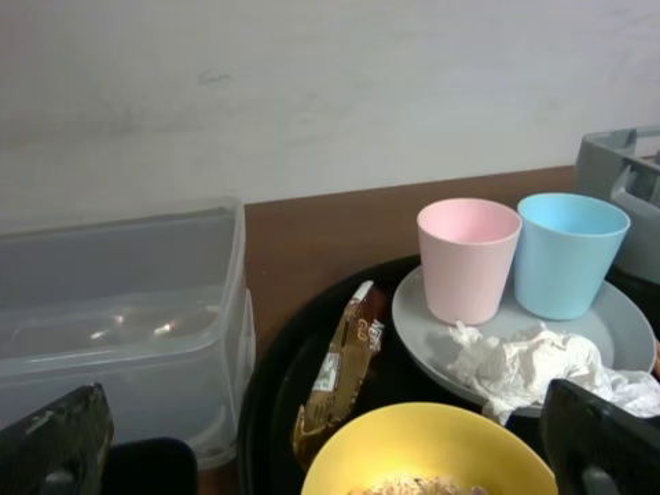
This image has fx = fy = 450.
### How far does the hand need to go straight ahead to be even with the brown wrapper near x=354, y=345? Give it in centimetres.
19.2 centimetres

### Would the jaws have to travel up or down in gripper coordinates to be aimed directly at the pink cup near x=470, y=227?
Down

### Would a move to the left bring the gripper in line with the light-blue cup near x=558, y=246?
No

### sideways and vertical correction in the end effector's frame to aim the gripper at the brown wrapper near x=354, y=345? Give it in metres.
0.017 metres to the right / 0.136 metres down

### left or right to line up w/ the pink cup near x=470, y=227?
Right

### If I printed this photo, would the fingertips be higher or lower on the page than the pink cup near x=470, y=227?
Lower

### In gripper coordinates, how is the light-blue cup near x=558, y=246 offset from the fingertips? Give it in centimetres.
16.1 centimetres to the right / 6.5 centimetres down / 21.2 centimetres forward

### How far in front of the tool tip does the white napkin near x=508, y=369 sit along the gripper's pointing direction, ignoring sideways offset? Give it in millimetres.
134 millimetres

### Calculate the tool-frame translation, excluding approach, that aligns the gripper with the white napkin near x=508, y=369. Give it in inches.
4.1 inches to the right / 4.2 inches down

